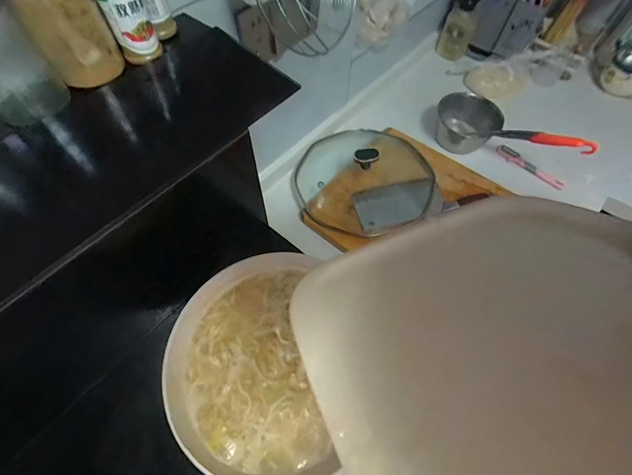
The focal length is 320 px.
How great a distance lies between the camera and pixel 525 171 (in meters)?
0.784

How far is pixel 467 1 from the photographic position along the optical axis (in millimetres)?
774

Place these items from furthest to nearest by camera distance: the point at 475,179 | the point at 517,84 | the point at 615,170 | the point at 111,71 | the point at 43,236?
the point at 615,170, the point at 517,84, the point at 475,179, the point at 43,236, the point at 111,71

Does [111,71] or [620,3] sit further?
[620,3]

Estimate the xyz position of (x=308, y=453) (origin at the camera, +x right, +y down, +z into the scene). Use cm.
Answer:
(-1.0, 27.4, 41.1)

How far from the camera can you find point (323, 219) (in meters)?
0.694

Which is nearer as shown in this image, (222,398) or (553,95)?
(222,398)

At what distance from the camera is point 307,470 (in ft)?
1.309

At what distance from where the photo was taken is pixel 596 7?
93.3 centimetres

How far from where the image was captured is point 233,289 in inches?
20.70

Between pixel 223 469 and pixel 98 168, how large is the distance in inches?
15.66

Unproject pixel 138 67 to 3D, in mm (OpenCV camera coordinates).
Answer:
(-192, -183, 348)

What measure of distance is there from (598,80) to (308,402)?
3.512ft

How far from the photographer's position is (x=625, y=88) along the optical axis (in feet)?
2.894

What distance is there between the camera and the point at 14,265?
0.386m

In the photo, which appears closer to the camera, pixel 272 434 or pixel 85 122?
pixel 85 122

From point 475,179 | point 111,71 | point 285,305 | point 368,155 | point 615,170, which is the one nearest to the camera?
point 111,71

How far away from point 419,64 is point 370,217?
1.592 ft

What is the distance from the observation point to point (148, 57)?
0.341 metres

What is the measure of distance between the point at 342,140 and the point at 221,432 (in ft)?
2.091

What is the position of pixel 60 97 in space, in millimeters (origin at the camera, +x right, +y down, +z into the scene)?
(-253, -139, 318)

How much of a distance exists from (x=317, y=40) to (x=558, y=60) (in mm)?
819

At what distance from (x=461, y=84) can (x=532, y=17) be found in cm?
21.3
